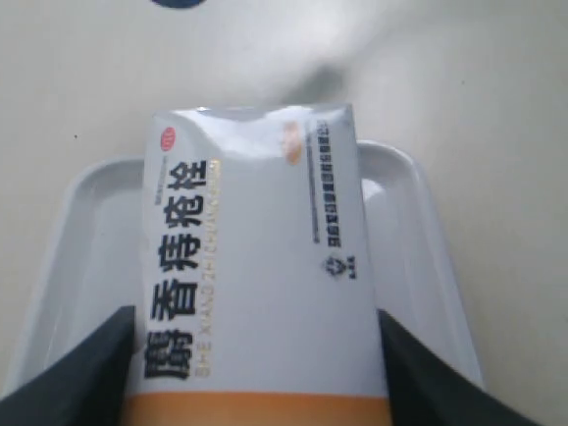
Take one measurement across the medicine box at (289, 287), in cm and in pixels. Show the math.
True span ~ 4.8 cm
Edges: (143, 287), (372, 287)
Apparent span = 372 - 143 = 229 px
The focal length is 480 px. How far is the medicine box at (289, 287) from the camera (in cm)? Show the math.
Depth = focal length * true span / apparent span = 480 * 4.8 / 229 = 10.1 cm
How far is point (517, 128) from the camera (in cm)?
27.6
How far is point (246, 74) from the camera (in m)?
0.334
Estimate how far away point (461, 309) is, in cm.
20.6
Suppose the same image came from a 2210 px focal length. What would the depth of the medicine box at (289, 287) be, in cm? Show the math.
Depth = focal length * true span / apparent span = 2210 * 4.8 / 229 = 46.3 cm
